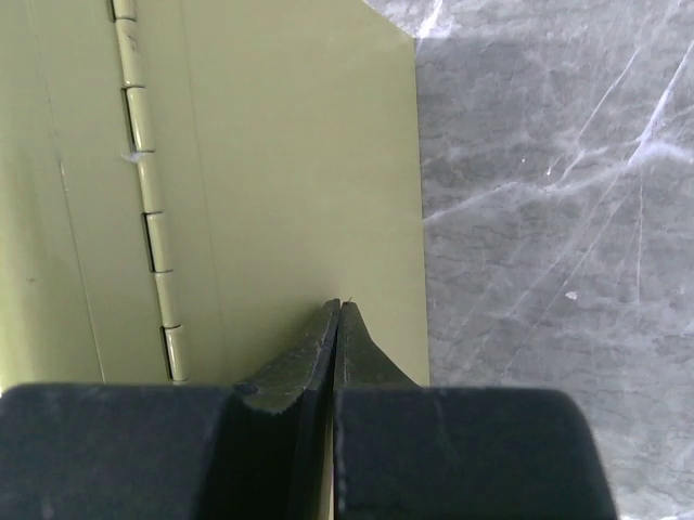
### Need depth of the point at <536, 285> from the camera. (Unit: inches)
8.7 in

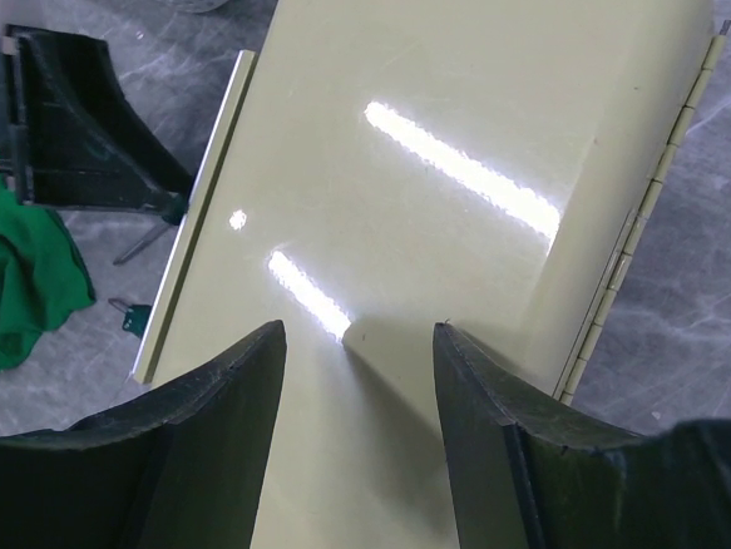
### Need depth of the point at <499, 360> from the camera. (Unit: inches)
5.7 in

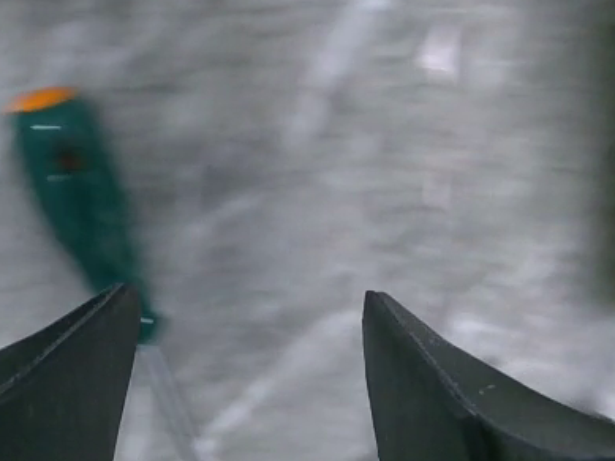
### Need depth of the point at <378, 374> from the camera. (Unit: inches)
5.2 in

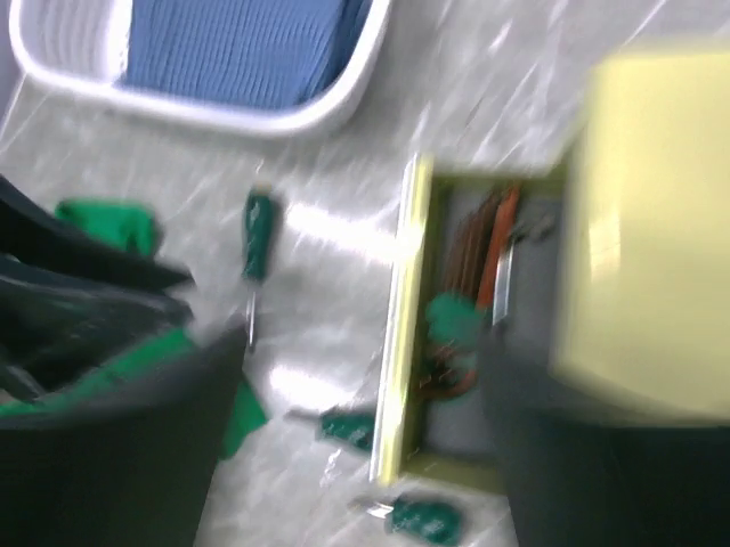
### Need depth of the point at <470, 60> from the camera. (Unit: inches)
15.9 in

